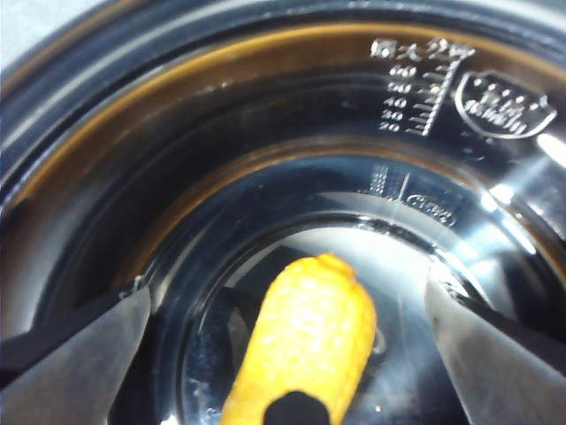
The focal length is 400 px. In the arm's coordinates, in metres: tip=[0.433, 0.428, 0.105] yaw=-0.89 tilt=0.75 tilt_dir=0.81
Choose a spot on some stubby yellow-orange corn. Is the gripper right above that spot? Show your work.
Stubby yellow-orange corn: pixel (309, 340)
Where the gripper would land: (289, 288)
Gap right in the picture ≈ 0.008 m
Gap up in the picture ≈ -0.018 m
Picture right, in the arm's axes = (cos(yaw), sin(yaw)) = (cos(-0.89), sin(-0.89)) = (0.629, -0.777)
Picture up, in the arm's axes = (-sin(yaw), cos(yaw)) = (0.777, 0.629)
Move = gap right × picture right + gap up × picture up = 0.008 × (0.629, -0.777) + (-0.018) × (0.777, 0.629) = (-0.009, -0.018) m
Target = tip + move = (0.433, 0.428) + (-0.009, -0.018) = (0.424, 0.410) m
Distance to move = √((-0.009)² + (-0.018)²) = 0.02012 m
Lined up (within 0.02 m)? 0.02012 ≥ 0.02, so no
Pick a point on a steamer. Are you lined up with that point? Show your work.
Steamer: pixel (265, 115)
Where the gripper would land: (289, 288)
Gap right in the picture ≈ -0.008 m
Gap up in the picture ≈ 0.059 m
Picture right, in the arm's axes = (cos(yaw), sin(yaw)) = (cos(-0.89), sin(-0.89)) = (0.629, -0.777)
Picture up, in the arm's axes = (-sin(yaw), cos(yaw)) = (0.777, 0.629)
Move = gap right × picture right + gap up × picture up = -0.008 × (0.629, -0.777) + 0.059 × (0.777, 0.629) = (0.041, 0.043) m
Target = tip + move = (0.433, 0.428) + (0.041, 0.043) = (0.474, 0.471) m
Distance to move = √(0.041² + 0.043²) = 0.059 m
Lined up (within 0.02 m)? 0.059 ≥ 0.02, so no
